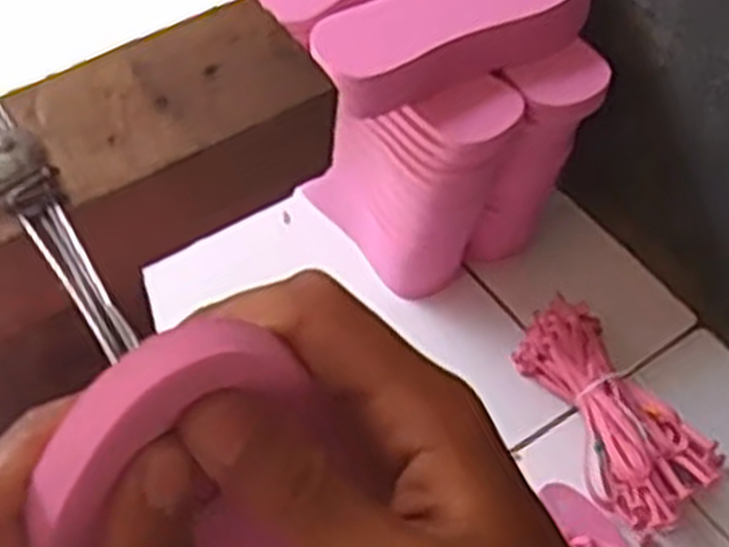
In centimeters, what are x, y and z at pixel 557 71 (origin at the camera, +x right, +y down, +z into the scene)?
(14.9, -15.6, 80.4)

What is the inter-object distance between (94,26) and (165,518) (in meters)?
1.199

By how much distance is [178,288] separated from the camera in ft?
3.199

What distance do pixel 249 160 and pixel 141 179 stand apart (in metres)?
0.037

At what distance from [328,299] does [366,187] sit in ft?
2.194

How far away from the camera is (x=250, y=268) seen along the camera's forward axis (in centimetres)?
100.2

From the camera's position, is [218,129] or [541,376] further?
[541,376]

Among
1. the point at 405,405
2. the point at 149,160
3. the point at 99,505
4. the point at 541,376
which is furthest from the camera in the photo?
the point at 541,376

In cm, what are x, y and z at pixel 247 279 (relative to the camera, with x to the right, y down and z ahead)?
(-11.5, 0.7, 100.0)

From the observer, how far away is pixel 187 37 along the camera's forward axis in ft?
1.084

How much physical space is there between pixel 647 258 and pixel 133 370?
824 mm

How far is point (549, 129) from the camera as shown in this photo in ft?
2.650

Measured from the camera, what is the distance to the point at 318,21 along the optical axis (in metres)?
0.776

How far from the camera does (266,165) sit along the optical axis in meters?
0.327

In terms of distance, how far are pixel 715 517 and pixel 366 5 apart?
19.53 inches

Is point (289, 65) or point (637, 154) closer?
point (289, 65)

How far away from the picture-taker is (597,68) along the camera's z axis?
80.5cm

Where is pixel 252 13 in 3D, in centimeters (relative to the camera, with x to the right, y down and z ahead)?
(-3.7, -8.4, 33.8)

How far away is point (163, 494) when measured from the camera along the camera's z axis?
0.706 ft

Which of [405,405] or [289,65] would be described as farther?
[289,65]

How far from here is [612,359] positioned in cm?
89.0

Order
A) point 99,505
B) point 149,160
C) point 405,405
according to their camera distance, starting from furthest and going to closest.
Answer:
1. point 149,160
2. point 405,405
3. point 99,505

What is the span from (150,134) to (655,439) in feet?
1.988
